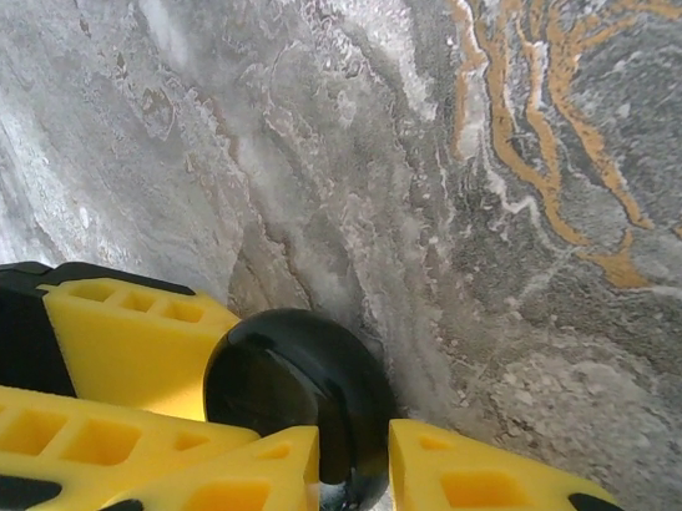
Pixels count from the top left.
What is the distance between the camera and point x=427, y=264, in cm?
9.3 centimeters
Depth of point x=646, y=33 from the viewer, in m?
0.062 meters
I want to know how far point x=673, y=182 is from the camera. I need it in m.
0.062 meters
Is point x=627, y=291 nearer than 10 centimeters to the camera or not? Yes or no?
yes
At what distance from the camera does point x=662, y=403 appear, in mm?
67 millimeters
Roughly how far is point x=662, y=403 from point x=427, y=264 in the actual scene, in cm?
4.3 centimeters
